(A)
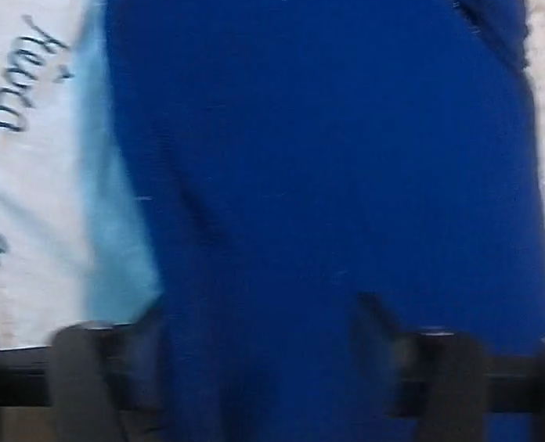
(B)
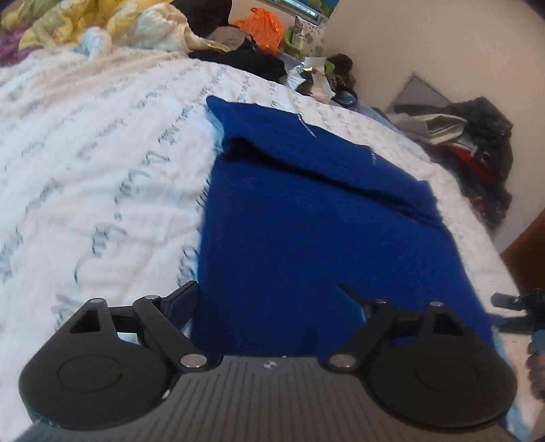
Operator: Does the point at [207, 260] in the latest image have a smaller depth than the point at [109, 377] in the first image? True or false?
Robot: False.
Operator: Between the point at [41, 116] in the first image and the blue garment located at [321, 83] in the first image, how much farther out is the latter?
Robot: 4.0 inches.
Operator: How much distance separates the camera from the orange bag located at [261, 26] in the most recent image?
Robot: 44.0 inches.
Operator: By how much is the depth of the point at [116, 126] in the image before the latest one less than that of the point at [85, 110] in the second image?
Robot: 2.0 inches.
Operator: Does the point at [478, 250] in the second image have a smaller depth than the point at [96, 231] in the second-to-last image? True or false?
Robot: False.
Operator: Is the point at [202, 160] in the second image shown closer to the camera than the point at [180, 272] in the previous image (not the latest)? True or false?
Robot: False.
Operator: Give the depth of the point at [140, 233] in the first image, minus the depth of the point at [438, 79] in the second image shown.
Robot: -58.7 inches.
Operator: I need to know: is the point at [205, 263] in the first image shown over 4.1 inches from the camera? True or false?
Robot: True.
